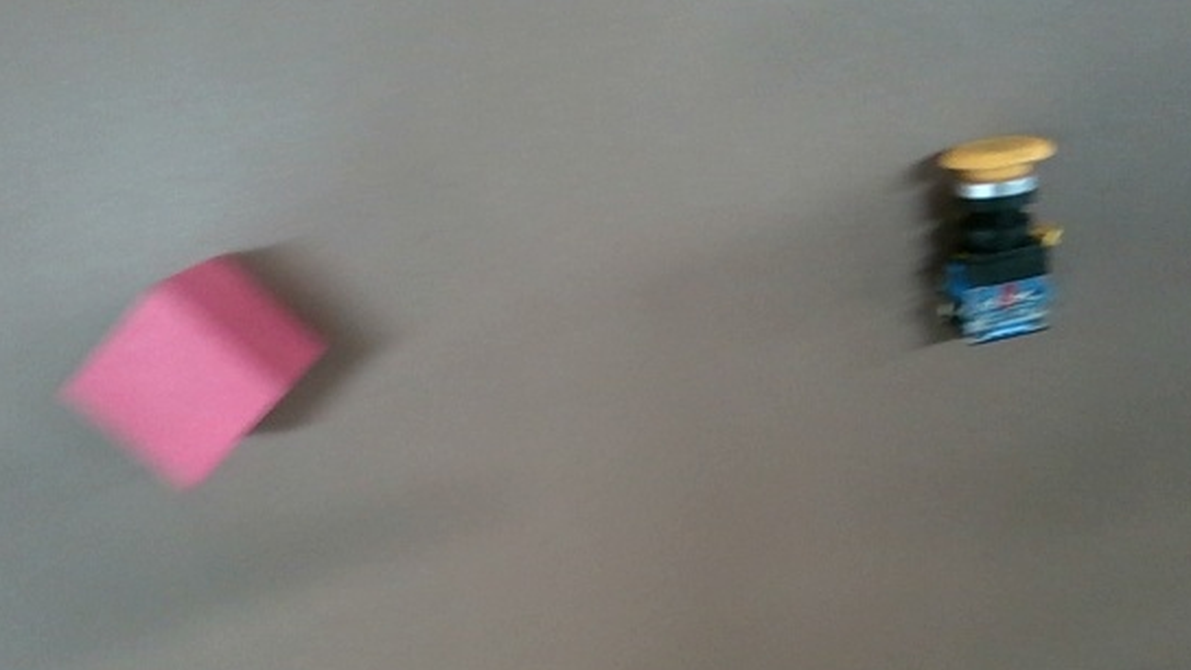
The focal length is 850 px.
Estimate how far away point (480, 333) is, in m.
0.369
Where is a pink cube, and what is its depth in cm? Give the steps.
Pixel: (204, 353)
Edge pixels: (121, 443), (263, 291)
Apparent span = sqrt((263 - 121)^2 + (443 - 291)^2) = 208 px
Physical span ≈ 8.2 cm
Depth = focal length * physical span / apparent span = 850 * 8.2 / 208 = 33.5 cm
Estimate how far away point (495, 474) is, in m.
0.393
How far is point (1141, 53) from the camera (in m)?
0.343
